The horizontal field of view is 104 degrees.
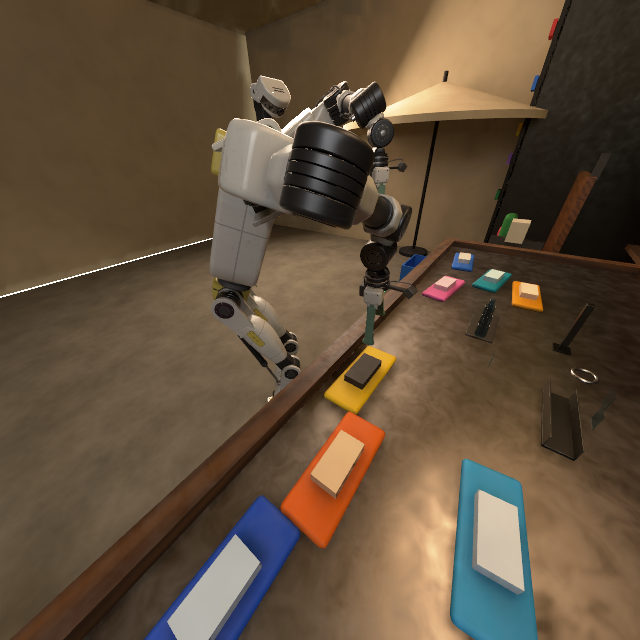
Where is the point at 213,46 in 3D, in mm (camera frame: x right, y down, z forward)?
(-1748, -4489, 4103)

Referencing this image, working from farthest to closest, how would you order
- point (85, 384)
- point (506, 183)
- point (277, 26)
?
point (277, 26), point (506, 183), point (85, 384)

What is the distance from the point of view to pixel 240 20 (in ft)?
12.85

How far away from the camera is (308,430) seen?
2.091ft

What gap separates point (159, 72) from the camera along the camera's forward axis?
3.67 metres

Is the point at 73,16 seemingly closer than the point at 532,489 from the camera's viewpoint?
No

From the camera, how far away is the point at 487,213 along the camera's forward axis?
3.46m

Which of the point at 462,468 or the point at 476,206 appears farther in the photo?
the point at 476,206

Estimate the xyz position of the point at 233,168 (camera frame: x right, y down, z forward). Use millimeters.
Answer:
(-131, -230, 379)

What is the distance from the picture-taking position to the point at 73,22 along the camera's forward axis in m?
2.93

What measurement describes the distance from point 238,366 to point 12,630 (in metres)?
1.41

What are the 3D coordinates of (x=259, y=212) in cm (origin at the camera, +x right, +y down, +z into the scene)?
(-17.4, -30.9, 71.9)

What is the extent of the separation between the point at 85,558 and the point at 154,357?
1.33 metres

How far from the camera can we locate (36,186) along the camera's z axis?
3.10 m

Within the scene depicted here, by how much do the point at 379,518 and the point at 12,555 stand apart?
167.9 centimetres

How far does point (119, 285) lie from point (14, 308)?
3.327ft

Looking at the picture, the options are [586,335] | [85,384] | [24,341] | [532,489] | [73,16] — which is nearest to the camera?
[532,489]

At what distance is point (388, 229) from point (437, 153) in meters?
3.98

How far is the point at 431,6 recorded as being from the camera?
289.7 cm

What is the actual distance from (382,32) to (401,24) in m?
0.25

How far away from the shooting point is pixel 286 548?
17.01 inches

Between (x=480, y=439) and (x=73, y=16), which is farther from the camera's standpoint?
(x=73, y=16)

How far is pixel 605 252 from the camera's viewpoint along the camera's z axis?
8.274ft
